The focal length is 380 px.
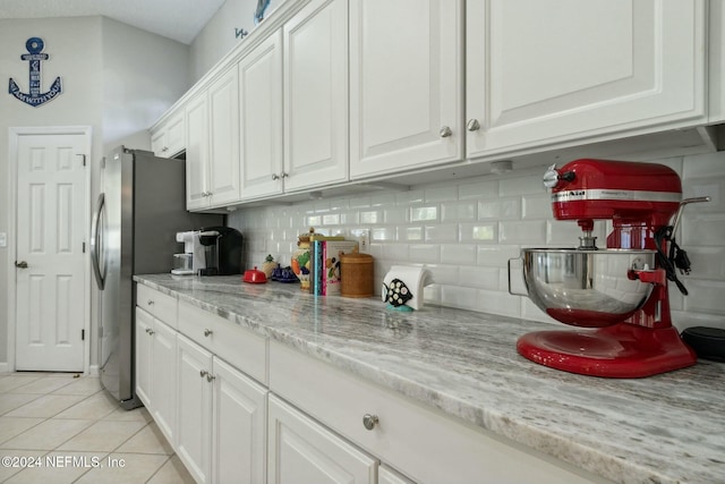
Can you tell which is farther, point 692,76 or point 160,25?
point 160,25

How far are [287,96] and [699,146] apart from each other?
1501 millimetres

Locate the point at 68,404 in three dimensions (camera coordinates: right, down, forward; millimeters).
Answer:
(-2102, 1158, 2732)

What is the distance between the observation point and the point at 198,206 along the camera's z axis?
105 inches

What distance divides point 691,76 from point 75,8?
4.39 m

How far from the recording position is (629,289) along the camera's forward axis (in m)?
0.71

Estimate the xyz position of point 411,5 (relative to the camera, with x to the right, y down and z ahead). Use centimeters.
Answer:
(15, -72, 116)

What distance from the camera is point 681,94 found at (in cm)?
68

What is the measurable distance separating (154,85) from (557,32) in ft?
13.1

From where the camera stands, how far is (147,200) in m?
2.71

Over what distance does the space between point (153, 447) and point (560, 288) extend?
92.6 inches

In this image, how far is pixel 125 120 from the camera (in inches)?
141

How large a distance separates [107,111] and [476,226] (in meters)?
3.63

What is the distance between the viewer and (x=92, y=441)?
2.20m

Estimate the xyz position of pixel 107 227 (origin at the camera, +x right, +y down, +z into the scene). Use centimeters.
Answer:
(-187, -11, 280)

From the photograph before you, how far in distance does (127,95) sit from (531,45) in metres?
3.87

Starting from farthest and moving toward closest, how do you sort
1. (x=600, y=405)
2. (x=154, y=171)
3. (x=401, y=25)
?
1. (x=154, y=171)
2. (x=401, y=25)
3. (x=600, y=405)

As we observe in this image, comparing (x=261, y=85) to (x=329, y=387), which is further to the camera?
(x=261, y=85)

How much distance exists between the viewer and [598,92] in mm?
789

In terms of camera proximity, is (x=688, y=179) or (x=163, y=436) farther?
(x=163, y=436)

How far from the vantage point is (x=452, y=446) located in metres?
0.63

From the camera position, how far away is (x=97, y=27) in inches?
135

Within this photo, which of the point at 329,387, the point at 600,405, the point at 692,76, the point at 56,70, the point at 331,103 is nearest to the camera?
the point at 600,405
